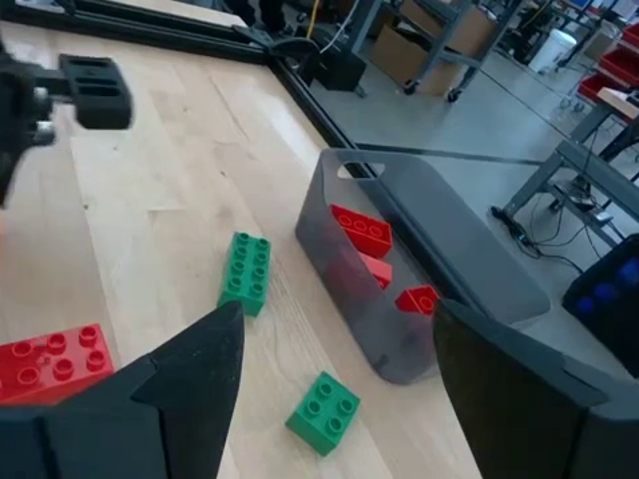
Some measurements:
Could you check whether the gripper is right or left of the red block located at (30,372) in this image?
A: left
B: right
B
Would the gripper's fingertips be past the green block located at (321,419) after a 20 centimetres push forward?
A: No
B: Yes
B
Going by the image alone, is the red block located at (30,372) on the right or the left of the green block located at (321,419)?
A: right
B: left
B
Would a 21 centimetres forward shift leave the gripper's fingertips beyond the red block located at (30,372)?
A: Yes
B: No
A
